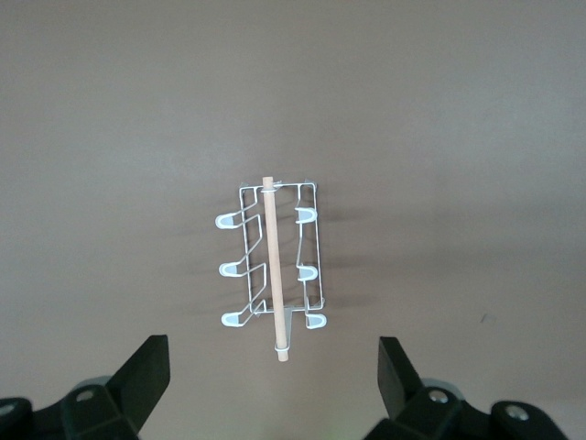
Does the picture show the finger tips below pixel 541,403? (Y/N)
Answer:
N.
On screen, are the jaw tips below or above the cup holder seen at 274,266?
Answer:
Below.
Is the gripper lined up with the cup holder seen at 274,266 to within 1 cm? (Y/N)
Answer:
N.
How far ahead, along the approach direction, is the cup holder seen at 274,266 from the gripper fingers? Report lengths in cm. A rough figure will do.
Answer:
Around 30 cm.
